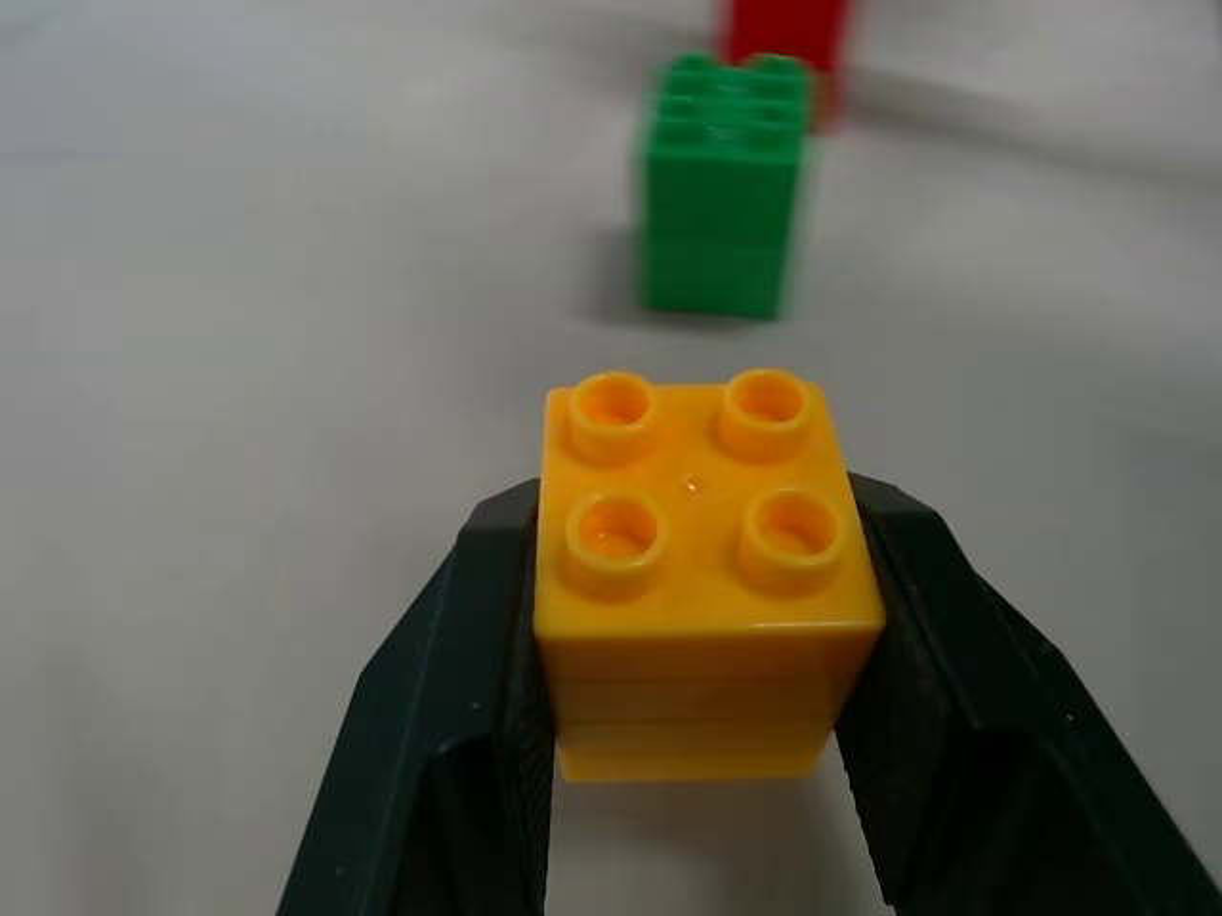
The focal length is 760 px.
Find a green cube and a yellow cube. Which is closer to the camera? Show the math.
Green cube: at (724, 182), depth ≈ 13.5 cm
Yellow cube: at (707, 575), depth ≈ 7.0 cm
Compare the depths: 7.0 < 13.5
Closer to the camera: yellow cube
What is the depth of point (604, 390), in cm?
8.2
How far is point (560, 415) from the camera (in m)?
0.085
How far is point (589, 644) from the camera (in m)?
0.068
